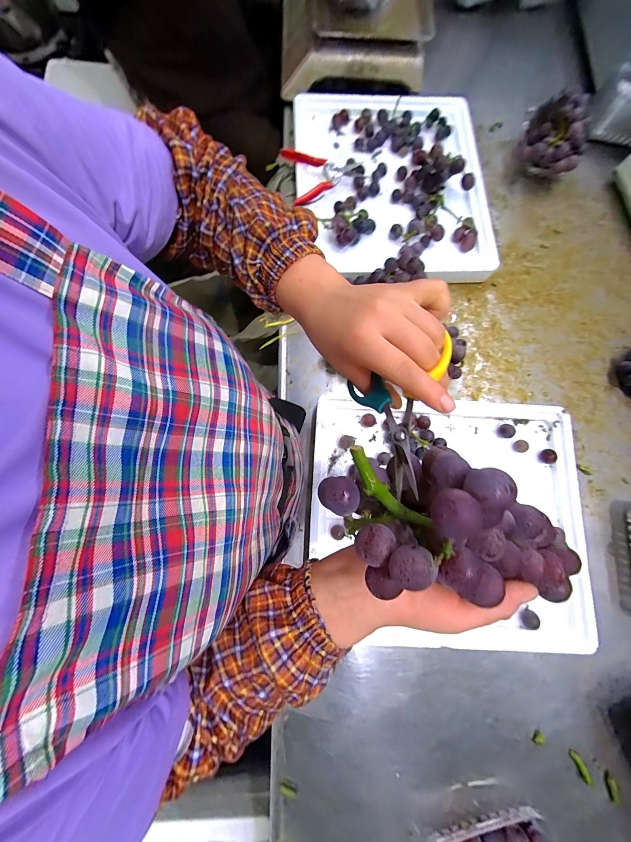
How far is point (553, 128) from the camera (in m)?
0.578
